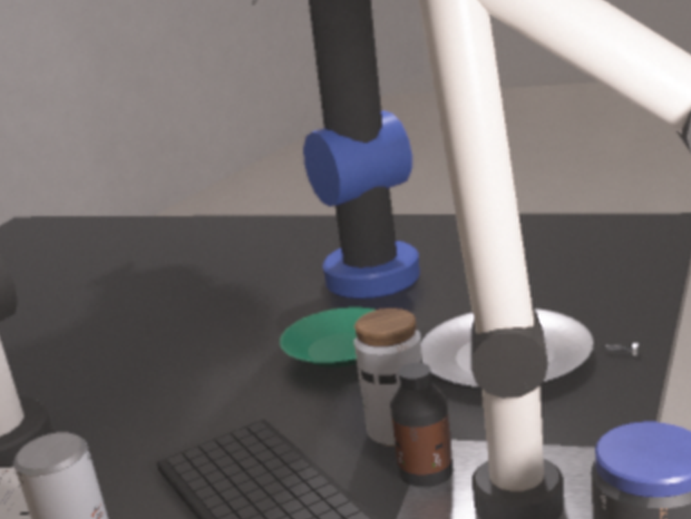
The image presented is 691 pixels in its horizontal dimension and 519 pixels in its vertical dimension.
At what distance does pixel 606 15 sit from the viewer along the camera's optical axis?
72.1 cm

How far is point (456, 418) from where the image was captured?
3.491ft

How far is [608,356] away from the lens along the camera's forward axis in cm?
114.6

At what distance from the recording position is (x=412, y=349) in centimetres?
99.0

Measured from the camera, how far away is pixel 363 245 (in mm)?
1376

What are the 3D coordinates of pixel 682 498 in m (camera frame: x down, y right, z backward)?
(0.164, 0.231, -0.699)

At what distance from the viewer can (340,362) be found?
1.176 meters

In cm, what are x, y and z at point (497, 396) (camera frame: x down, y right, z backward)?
(11.3, 12.5, -83.0)

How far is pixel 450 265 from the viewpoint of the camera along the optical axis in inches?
56.89

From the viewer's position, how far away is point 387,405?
1003 mm

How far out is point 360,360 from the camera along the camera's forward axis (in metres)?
1.003
